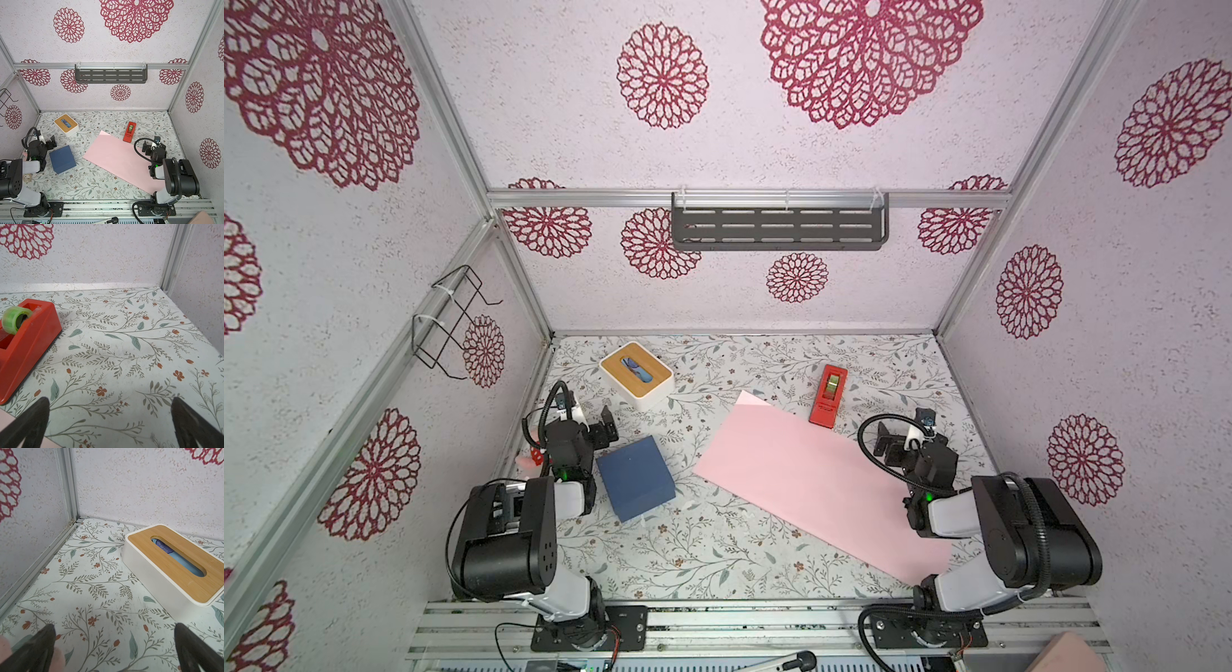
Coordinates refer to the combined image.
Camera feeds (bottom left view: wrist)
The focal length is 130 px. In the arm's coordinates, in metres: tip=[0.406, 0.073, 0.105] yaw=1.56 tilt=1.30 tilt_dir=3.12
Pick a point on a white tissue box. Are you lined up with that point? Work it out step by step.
White tissue box: pixel (178, 566)
Going straight down, the gripper lands at: (114, 660)
Gap right in the image: about 0.097 m
Gap up in the image: about 0.103 m
Image right, in the arm's axes = (cos(yaw), sin(yaw)) = (cos(1.56), sin(1.56)) = (0.011, 1.000)
Image up, in the arm's axes = (-sin(yaw), cos(yaw)) = (-1.000, 0.011)
Move = gap right * image right + gap up * image up = 0.097 * (0.011, 1.000) + 0.103 * (-1.000, 0.011) = (-0.102, 0.098) m
Goal = tip + move = (0.406, 0.073) + (-0.102, 0.098) = (0.304, 0.171) m
Length of the move = sqrt((-0.102)^2 + 0.098^2) = 0.141 m
Lined up (within 0.02 m)? 0.141 >= 0.02, so no
